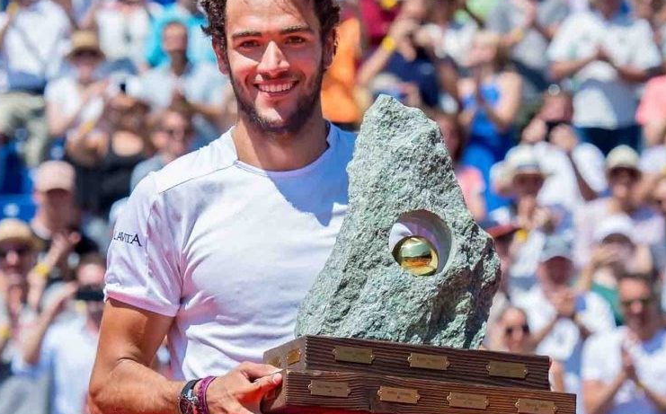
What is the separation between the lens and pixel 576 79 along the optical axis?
12.5 meters

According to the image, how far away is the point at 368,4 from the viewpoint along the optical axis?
43.1 ft

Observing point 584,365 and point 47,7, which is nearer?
point 584,365

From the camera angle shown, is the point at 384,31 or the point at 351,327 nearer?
the point at 351,327

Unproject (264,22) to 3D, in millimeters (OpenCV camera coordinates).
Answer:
(-173, -469, 4261)

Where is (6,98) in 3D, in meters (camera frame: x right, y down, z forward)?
(-2.51, -0.84, 12.93)

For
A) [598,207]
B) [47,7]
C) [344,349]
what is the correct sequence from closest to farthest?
[344,349] → [598,207] → [47,7]

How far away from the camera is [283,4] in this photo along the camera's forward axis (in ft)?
14.0

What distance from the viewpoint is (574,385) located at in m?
9.30

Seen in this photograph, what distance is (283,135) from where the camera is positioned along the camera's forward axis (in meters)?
4.37

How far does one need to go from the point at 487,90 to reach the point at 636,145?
119 cm

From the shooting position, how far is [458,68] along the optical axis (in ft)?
41.6

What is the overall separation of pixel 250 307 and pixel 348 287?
36 centimetres

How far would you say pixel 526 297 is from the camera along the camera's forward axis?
387 inches

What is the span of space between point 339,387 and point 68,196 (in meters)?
7.75

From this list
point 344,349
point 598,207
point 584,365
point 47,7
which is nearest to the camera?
point 344,349

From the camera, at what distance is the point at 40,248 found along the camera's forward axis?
1068 centimetres

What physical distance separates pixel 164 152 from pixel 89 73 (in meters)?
1.61

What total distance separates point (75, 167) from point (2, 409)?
2.62 m

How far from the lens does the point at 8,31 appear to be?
13400 millimetres

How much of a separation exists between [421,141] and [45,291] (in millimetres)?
6233

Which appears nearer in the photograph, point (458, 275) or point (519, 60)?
point (458, 275)

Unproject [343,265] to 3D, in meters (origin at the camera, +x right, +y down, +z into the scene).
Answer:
(0.03, 0.14, 4.04)
